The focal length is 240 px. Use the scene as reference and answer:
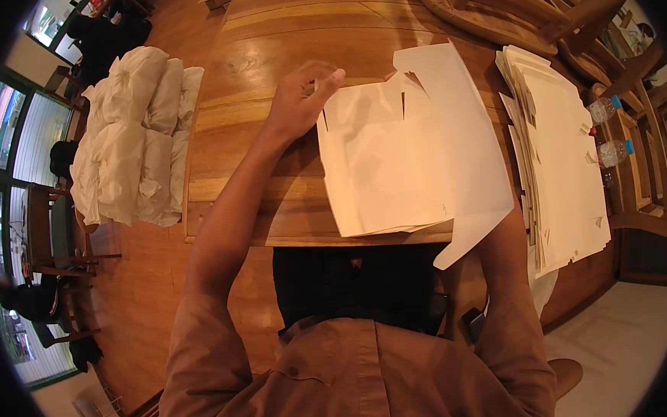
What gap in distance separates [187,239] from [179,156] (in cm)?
27.4

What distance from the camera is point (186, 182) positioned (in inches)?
14.28

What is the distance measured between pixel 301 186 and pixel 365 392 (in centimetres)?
28.6

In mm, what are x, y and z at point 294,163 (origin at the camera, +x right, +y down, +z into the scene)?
(-59, -68, 348)

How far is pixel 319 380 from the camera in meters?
0.22

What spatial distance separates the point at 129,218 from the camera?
352 millimetres

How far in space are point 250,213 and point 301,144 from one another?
0.14m

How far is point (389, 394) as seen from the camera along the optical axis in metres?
0.20

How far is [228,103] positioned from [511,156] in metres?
0.52

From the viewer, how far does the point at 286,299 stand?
1.858ft

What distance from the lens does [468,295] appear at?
57.6cm

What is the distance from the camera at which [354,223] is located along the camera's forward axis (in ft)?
1.08

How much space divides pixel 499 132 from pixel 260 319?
1.25 metres

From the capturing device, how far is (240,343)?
260 millimetres

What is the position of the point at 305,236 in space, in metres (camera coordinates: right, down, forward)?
(-0.040, 0.040, 0.339)

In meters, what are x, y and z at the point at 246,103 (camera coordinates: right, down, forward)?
(-0.154, -0.185, 0.367)

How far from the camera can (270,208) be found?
0.34 m

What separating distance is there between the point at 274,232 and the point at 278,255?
0.25 metres

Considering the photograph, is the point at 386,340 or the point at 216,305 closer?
the point at 216,305
